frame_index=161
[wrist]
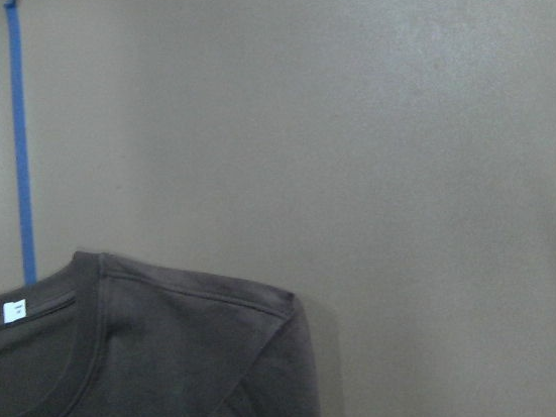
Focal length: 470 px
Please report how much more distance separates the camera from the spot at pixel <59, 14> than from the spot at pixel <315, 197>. That's about 0.060 m.
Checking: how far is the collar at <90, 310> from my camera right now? It's 0.302 m away.
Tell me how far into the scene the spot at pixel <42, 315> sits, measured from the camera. Depth: 0.308 m.
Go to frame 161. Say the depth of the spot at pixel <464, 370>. The camera is 0.250 m from the spot at pixel <464, 370>.
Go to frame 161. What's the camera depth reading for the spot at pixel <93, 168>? Its depth is about 0.318 m.
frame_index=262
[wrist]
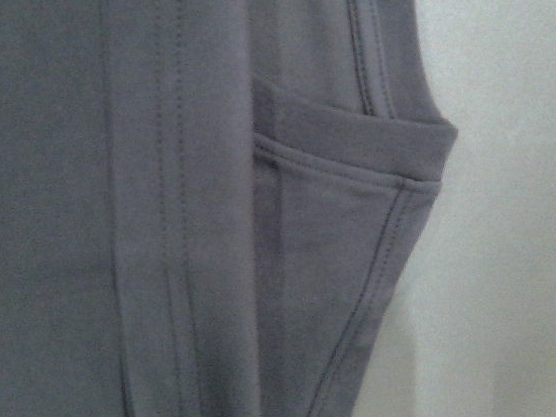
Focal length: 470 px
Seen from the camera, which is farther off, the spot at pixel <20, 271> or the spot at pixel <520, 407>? I'd go with the spot at pixel <520, 407>.
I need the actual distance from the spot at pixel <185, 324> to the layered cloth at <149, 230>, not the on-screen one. About 0.031 m.
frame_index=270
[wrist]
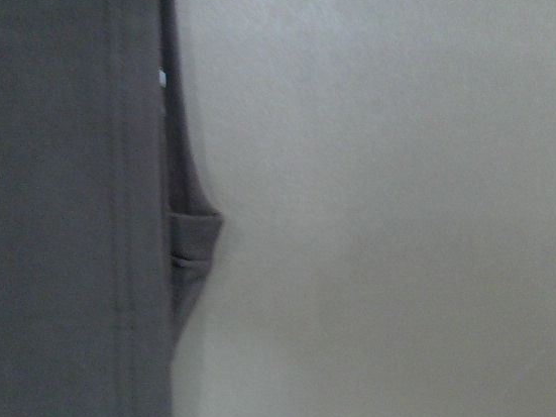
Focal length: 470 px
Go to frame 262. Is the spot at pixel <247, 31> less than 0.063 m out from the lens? No.
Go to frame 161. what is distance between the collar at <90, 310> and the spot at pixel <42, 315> ~0.036 m
